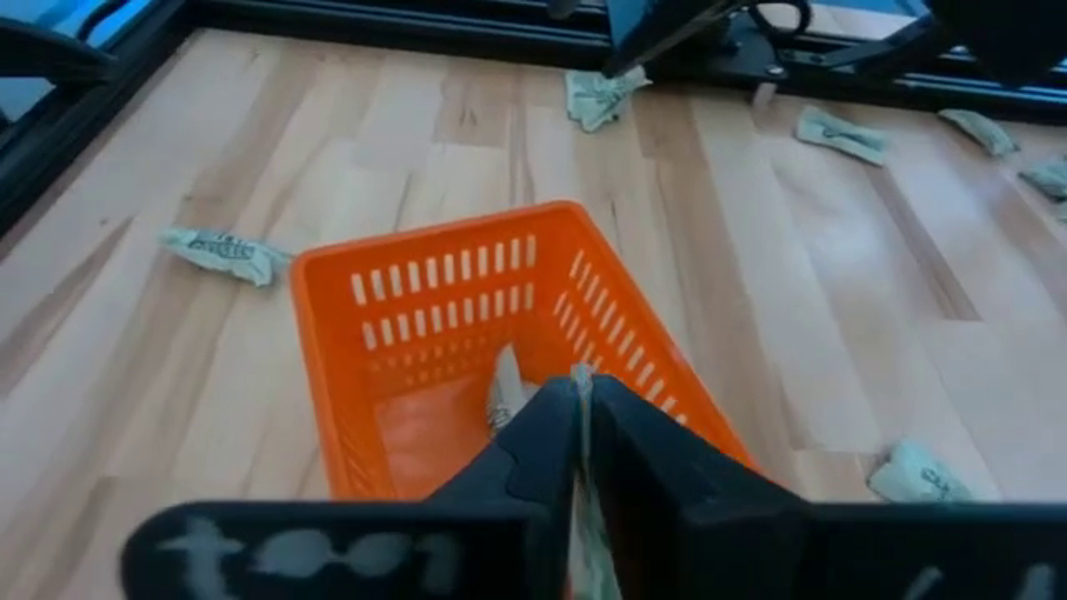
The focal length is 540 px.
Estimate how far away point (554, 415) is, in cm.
8.4
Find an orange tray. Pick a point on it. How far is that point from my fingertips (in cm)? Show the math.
Where the fingertips would meet: at (587, 400), depth: about 11.0 cm
Orange tray: at (417, 299), depth: about 21.8 cm
Ahead = object depth - fingertip depth = 21.8 - 11.0 = 10.8 cm
Right of the fingertips: about -5.9 cm
Down from the fingertips: about -2.2 cm
Straight-line distance = sqrt(ahead^2 + right^2 + down^2) = sqrt(10.8^2 + (-5.9)^2 + (-2.2)^2) = 12.5 cm
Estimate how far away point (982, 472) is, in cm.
22.9
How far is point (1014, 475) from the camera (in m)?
0.230
